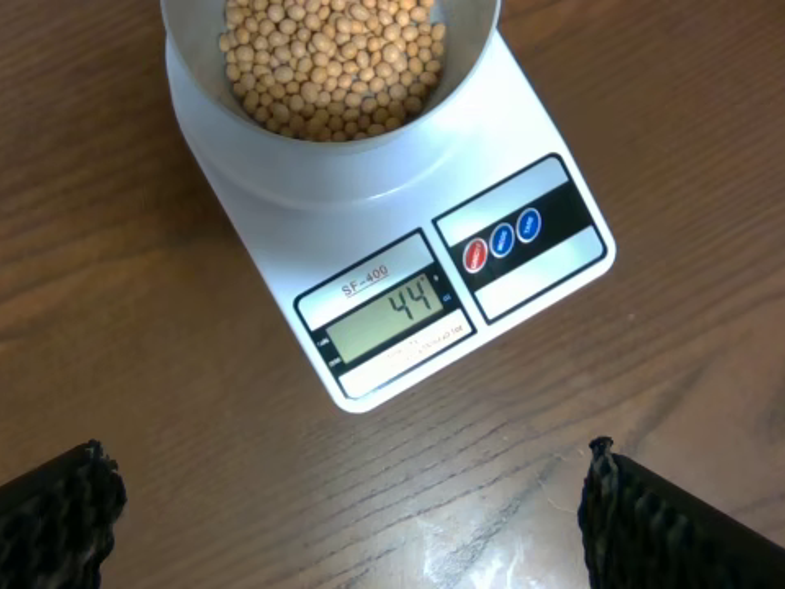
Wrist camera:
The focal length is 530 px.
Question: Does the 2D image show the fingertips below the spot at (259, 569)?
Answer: no

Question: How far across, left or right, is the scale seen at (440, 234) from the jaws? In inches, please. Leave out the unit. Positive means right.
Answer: 1.5

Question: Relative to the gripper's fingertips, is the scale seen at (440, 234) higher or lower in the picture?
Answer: higher

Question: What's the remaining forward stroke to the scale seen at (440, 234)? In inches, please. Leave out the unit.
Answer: 6.3

